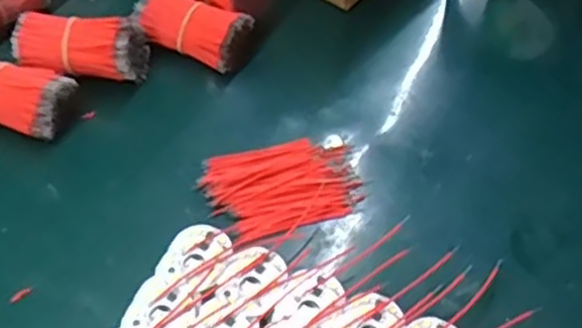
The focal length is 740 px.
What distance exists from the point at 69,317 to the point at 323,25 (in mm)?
247

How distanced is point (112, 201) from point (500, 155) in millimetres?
221

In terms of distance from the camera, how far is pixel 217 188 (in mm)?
405

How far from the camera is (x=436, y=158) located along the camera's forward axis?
0.427m

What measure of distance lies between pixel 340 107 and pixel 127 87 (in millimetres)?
131

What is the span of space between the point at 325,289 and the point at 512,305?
9.6cm

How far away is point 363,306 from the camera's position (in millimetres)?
357

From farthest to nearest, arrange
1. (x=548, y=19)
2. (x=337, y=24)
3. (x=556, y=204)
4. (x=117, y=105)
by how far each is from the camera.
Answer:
(x=548, y=19) > (x=337, y=24) > (x=117, y=105) > (x=556, y=204)

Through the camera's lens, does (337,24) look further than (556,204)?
Yes

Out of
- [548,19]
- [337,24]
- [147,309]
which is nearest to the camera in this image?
[147,309]

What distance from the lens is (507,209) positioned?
0.407m

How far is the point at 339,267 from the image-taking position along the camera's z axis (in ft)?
1.230

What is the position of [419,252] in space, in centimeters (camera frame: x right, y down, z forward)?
(6.7, 4.6, 38.6)

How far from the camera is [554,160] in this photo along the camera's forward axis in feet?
1.397

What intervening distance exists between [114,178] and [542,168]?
24.3cm

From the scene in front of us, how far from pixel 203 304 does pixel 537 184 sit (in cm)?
19.6

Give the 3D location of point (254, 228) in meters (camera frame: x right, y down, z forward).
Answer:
(-0.019, 0.034, 0.390)

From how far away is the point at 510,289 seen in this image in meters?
0.377

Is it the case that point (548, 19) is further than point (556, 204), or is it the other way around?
point (548, 19)

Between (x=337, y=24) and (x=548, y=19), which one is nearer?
(x=337, y=24)

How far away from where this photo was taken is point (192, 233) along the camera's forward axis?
384mm

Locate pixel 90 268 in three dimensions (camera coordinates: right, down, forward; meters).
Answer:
(-0.101, 0.053, 0.381)

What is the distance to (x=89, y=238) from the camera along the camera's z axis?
1.288ft
